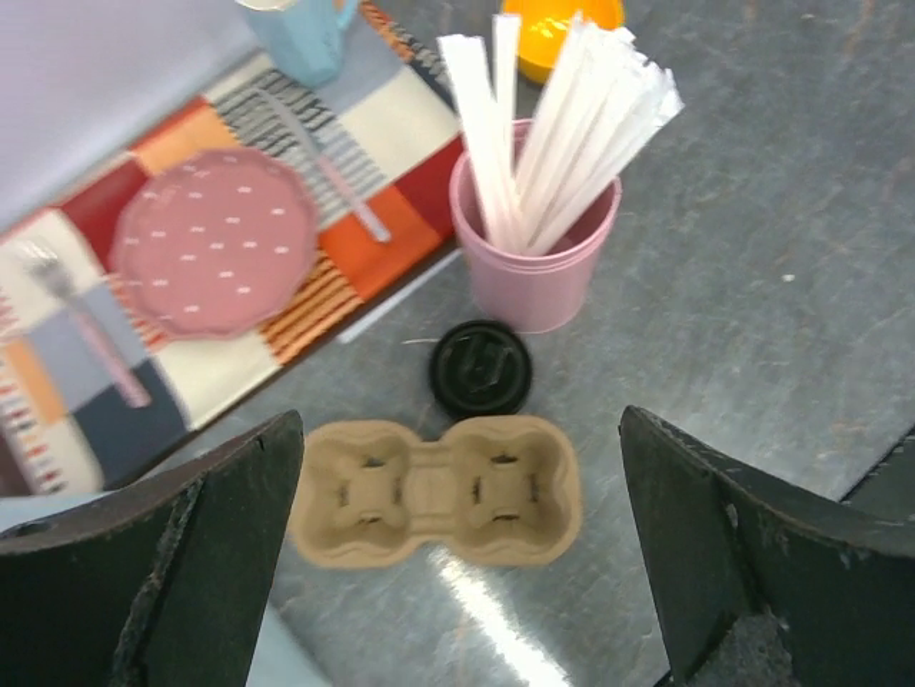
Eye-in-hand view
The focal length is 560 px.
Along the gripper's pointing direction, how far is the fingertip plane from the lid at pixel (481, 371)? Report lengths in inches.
The lid at pixel (481, 371): 7.7 in.
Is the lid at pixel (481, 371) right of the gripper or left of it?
Right!
